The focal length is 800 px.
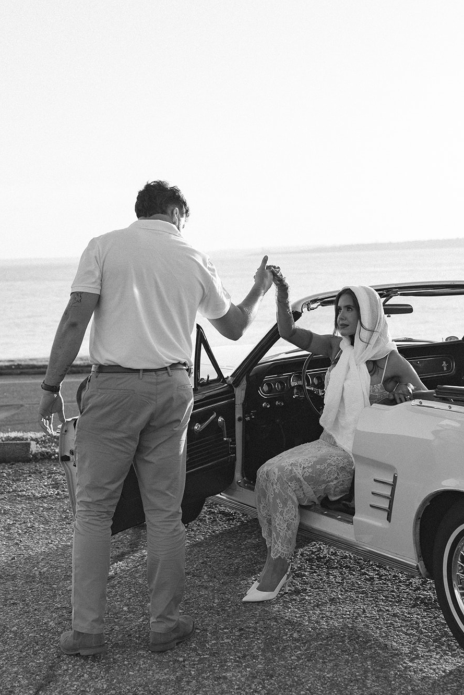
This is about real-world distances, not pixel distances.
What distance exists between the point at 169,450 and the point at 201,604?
99 centimetres

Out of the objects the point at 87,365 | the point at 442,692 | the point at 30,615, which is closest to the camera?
the point at 442,692

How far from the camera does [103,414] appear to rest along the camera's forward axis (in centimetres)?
351

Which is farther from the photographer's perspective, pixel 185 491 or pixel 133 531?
pixel 133 531

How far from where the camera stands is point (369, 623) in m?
3.87

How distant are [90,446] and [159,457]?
0.32m

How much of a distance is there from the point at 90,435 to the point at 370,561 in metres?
2.06

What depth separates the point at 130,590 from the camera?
14.2ft

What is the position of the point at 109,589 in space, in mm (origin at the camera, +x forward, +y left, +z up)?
(4379, 667, -1320)

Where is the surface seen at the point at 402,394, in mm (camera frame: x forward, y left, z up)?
(3996, -853, -238)

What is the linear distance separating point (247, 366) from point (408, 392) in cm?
105

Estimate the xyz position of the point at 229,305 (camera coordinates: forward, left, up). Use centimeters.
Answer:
(392, 1, 21)

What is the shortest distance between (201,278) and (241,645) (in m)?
1.69

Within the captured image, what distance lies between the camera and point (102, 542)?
11.7 ft

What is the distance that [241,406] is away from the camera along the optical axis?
15.5ft

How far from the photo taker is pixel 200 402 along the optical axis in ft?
14.8

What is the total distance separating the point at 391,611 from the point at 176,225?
2.19 m

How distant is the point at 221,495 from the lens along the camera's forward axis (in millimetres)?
4843

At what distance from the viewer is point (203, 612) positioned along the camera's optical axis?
159 inches

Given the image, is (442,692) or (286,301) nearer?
(442,692)

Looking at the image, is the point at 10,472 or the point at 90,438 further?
the point at 10,472

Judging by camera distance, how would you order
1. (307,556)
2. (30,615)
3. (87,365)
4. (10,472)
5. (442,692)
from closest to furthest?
1. (442,692)
2. (30,615)
3. (307,556)
4. (10,472)
5. (87,365)

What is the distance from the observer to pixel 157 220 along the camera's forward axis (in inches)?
144
